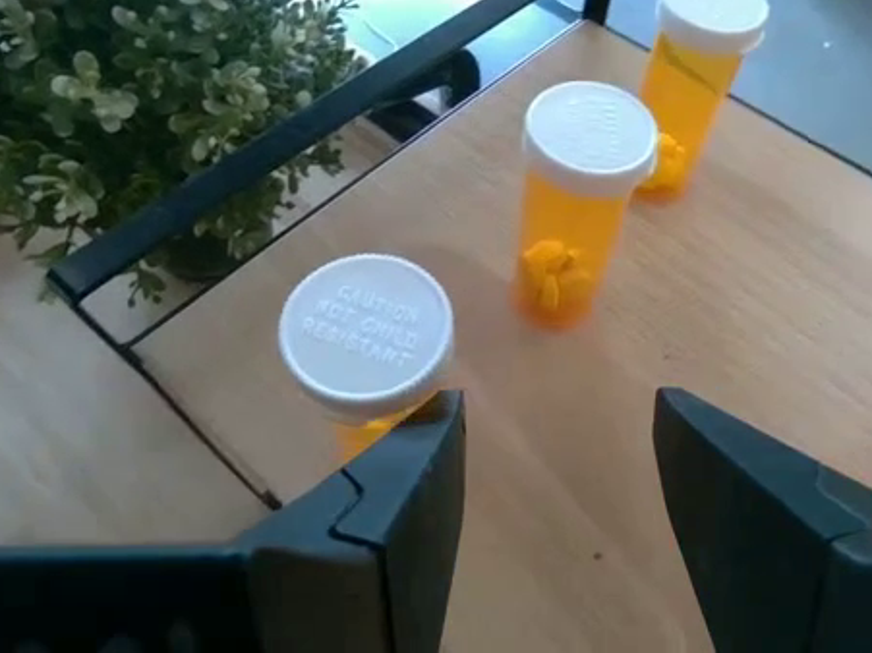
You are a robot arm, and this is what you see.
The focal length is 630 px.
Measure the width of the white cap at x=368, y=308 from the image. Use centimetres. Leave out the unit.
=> 2.5
